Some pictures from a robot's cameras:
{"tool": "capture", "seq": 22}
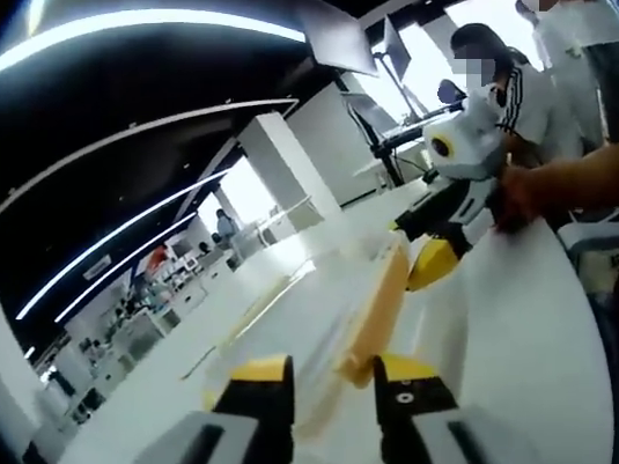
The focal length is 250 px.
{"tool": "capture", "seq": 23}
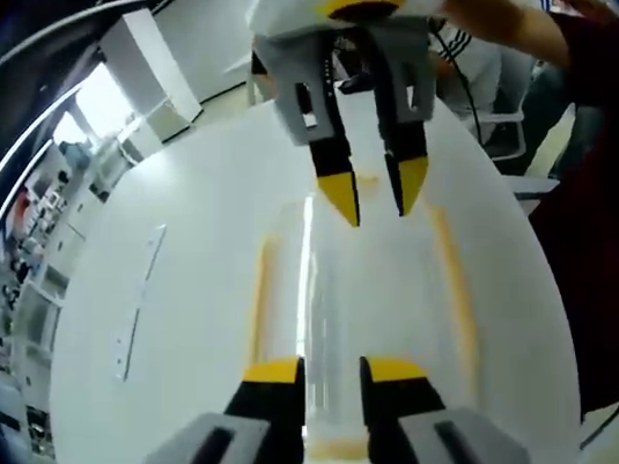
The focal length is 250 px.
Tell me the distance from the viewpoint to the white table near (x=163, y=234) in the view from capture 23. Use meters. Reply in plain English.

Looking through the camera, the white table near (x=163, y=234) in the view from capture 23 is about 0.40 metres away.

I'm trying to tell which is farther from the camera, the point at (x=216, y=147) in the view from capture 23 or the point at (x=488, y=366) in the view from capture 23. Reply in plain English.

Of the point at (x=216, y=147) in the view from capture 23 and the point at (x=488, y=366) in the view from capture 23, the one with the larger depth is the point at (x=216, y=147) in the view from capture 23.

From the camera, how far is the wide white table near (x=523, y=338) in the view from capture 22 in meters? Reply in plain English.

The wide white table near (x=523, y=338) in the view from capture 22 is at a depth of 0.11 metres.

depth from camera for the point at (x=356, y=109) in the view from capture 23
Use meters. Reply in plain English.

The camera depth at the point at (x=356, y=109) in the view from capture 23 is 0.45 metres.

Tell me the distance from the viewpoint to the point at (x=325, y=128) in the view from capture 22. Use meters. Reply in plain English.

Relative to the camera, the point at (x=325, y=128) in the view from capture 22 sits at a depth of 4.78 metres.

